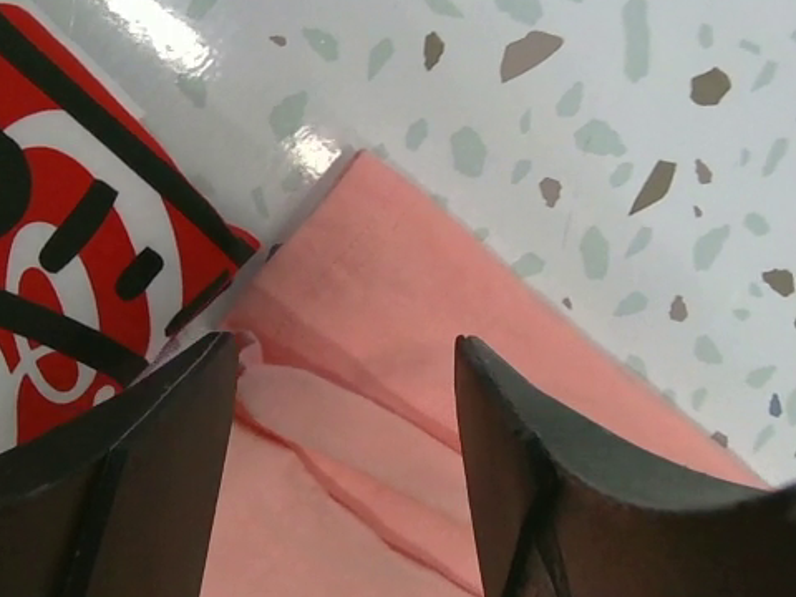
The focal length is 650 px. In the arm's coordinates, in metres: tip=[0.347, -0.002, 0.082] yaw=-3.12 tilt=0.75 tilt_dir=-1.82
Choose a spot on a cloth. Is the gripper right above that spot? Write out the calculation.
Cloth: at (344, 526)
Going straight down, the gripper lands at: (300, 290)
Offset right in the picture ≈ 0.016 m
Offset up in the picture ≈ -0.090 m
Picture right, in the arm's axes = (cos(yaw), sin(yaw)) = (cos(-3.12), sin(-3.12)) = (-1.000, -0.022)
Picture up, in the arm's axes = (-sin(yaw), cos(yaw)) = (0.022, -1.000)
Move = offset right · picture right + offset up · picture up = 0.016 · (-1.000, -0.022) + (-0.090) · (0.022, -1.000) = (-0.018, 0.090) m
Goal = tip + move = (0.347, -0.002) + (-0.018, 0.090) = (0.329, 0.088) m
Distance to move = √((-0.018)² + 0.090²) = 0.092 m
Lined up (within 0.02 m)? 0.092 ≥ 0.02, so no
